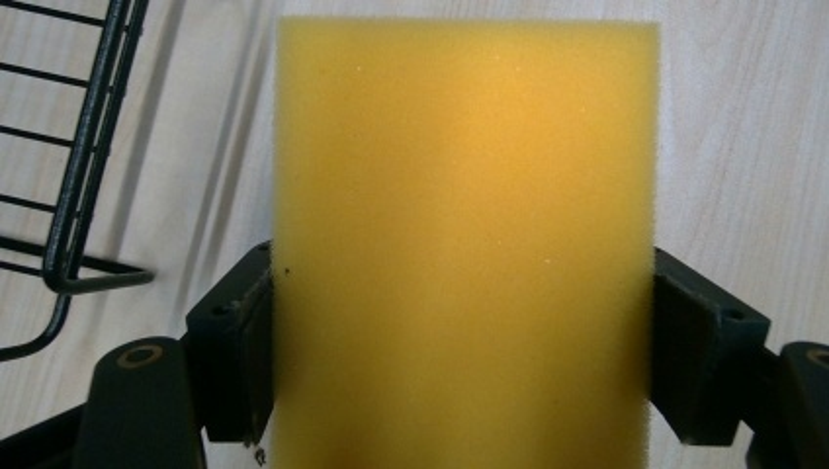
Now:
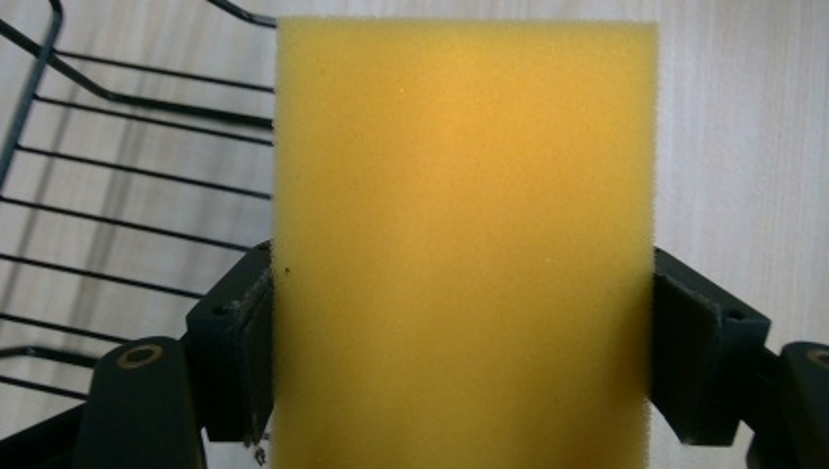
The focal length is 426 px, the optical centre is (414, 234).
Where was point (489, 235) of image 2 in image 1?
moved
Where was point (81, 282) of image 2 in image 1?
out of view
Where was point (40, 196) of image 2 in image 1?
out of view
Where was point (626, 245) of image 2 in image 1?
moved
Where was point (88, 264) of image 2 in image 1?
out of view
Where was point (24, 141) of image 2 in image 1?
out of view
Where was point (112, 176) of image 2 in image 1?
out of view
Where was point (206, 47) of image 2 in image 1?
out of view
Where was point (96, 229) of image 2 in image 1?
out of view
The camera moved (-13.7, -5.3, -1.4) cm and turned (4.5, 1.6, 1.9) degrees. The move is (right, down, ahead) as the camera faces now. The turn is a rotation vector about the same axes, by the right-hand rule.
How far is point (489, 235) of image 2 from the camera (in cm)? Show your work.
Match in image 1: it moved, so can't triangulate
Depth by eye: about 7.3 cm
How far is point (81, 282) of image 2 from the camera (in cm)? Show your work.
Match in image 1: out of view, so can't triangulate
Depth by eye: about 16.4 cm
